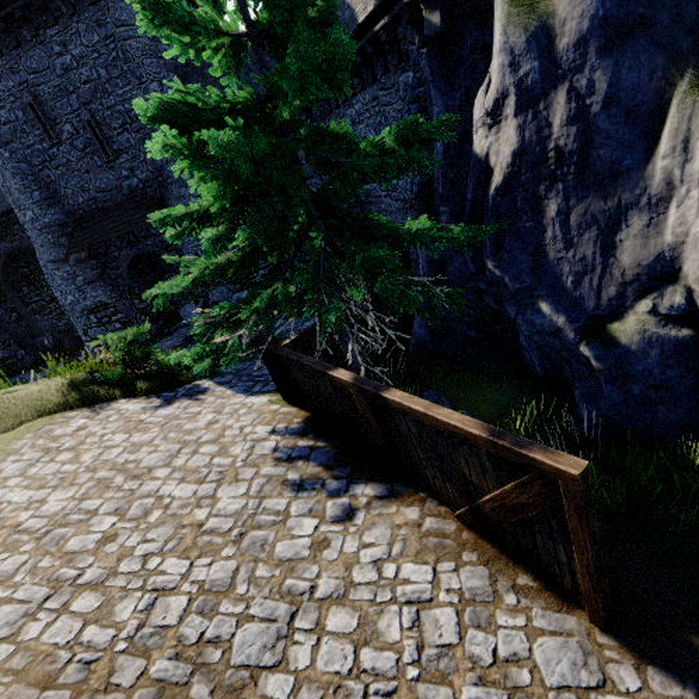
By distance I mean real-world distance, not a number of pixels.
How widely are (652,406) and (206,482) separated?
6.99 m

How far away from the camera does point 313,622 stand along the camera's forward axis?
4441 millimetres

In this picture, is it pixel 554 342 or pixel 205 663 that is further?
pixel 554 342

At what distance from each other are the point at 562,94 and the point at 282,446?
24.1ft

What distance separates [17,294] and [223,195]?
30524mm

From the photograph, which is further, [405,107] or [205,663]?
[405,107]

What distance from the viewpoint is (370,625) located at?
4.29 meters

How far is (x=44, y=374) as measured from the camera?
26255 millimetres

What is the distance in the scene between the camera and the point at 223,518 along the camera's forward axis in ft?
19.4

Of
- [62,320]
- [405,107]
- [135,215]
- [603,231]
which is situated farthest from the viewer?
[62,320]

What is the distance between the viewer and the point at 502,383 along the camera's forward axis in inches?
394

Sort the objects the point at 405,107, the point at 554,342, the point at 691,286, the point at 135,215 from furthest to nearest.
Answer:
the point at 135,215, the point at 405,107, the point at 554,342, the point at 691,286

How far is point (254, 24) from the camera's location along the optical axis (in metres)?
7.36

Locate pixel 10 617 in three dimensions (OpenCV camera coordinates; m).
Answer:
(-3.63, 2.89, 5.01)

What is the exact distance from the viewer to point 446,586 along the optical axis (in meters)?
4.45

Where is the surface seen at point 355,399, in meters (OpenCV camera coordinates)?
(0.09, 0.67, 5.89)

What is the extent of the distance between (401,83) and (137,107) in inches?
338

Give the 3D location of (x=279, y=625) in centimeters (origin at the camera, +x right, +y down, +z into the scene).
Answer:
(-69, 278, 449)

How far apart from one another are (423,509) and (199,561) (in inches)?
107

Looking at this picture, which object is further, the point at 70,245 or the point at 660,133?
the point at 70,245

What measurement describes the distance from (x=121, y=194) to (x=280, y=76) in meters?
18.8

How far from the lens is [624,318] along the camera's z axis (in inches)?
274

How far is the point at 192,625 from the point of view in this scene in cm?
461
